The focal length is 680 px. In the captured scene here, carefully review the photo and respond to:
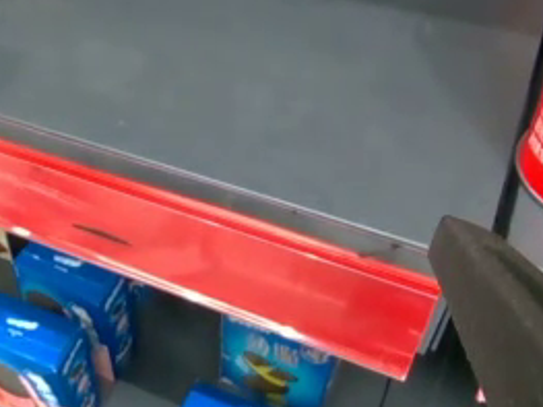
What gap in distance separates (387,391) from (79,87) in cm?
48.5

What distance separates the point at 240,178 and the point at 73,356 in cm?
34.1

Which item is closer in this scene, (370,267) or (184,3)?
(370,267)

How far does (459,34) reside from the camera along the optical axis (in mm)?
327

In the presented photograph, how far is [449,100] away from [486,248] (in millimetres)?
188

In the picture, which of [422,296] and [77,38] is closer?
[422,296]

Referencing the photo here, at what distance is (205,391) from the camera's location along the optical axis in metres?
0.521

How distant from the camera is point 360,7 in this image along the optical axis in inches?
13.43

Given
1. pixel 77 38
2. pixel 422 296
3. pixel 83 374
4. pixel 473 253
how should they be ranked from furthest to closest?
pixel 83 374 > pixel 77 38 > pixel 422 296 > pixel 473 253

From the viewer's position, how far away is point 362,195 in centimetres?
26.1

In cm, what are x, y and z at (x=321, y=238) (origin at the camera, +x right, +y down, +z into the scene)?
(1.7, 1.3, 25.7)

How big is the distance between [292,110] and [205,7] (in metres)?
0.088

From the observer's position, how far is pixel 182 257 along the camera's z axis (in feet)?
0.890

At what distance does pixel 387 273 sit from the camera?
0.249 m

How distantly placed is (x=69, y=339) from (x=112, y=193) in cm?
31.1

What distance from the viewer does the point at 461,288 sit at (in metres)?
0.119

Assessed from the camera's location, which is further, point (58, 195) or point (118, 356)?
point (118, 356)

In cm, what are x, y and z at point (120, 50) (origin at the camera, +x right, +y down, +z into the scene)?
(-7.1, -7.2, 31.4)

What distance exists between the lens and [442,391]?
67.9 cm

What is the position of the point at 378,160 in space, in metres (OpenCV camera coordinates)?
(0.039, -0.016, 0.272)

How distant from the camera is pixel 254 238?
0.848 feet

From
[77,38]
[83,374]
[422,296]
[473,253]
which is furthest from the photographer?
[83,374]

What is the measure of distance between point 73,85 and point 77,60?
0.018 m
